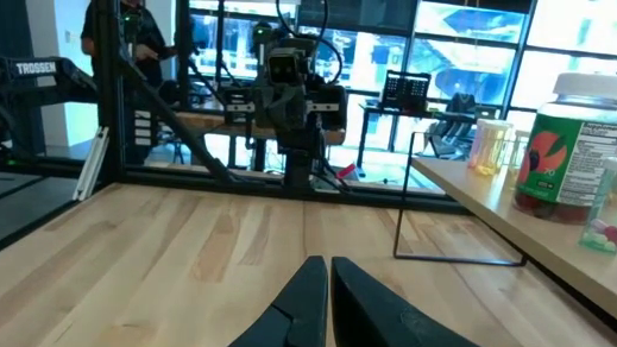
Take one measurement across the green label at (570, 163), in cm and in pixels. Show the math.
Physical size ≈ 6.2 cm
Endpoints: (559, 202), (582, 122)
Size in pixels = √((582 − 559)² + (202 − 122)²) = 83 px
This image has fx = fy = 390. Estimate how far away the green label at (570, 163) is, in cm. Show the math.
Distance from the camera = focal length × physical size / size in pixels = 390 × 6.2 / 83 = 29.1 cm
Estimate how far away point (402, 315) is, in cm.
7.0
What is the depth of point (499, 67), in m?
4.514
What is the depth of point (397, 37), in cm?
443.8
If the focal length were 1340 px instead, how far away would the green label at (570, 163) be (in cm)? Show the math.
Distance from the camera = focal length × physical size / size in pixels = 1340 × 6.2 / 83 = 100.1 cm
